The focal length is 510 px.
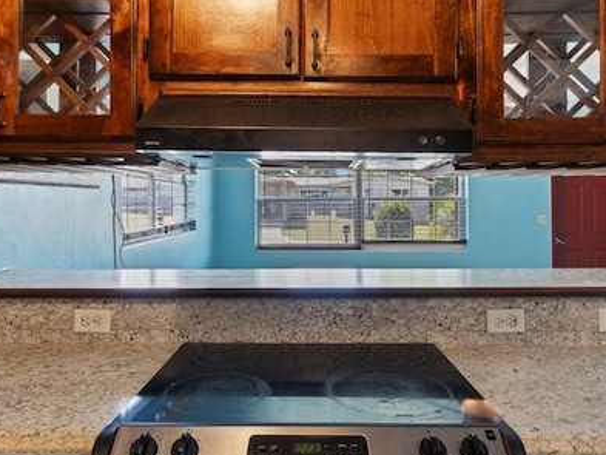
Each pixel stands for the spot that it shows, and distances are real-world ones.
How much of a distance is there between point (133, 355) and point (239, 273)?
1.85 feet

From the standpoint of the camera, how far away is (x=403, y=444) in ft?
3.25

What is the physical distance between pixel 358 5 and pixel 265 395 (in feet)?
3.32

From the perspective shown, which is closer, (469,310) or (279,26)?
(279,26)

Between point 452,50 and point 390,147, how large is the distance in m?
0.36

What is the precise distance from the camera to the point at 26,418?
3.49 feet

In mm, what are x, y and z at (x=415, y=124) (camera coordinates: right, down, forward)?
(268, -246, 1209)

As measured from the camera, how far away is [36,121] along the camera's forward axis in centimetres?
131

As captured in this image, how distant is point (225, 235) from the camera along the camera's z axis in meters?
6.43

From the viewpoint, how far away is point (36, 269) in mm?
2261

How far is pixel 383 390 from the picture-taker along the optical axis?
1238 millimetres

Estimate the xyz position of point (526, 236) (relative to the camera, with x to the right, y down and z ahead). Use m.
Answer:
(2.58, 0.11, 5.86)

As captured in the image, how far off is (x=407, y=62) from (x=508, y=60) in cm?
26

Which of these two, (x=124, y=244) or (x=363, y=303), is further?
(x=124, y=244)

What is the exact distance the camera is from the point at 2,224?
2.00m

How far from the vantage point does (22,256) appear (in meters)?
2.15

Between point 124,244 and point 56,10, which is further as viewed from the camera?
point 124,244

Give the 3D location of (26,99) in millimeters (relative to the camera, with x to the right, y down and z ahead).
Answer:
(-725, -336, 1324)

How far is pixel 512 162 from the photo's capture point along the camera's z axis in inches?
54.2

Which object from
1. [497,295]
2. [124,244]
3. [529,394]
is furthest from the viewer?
[124,244]

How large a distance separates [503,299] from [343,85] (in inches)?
33.3

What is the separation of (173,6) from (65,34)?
1.01ft

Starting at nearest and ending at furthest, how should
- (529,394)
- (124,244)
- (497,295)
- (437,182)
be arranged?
(529,394) < (497,295) < (124,244) < (437,182)
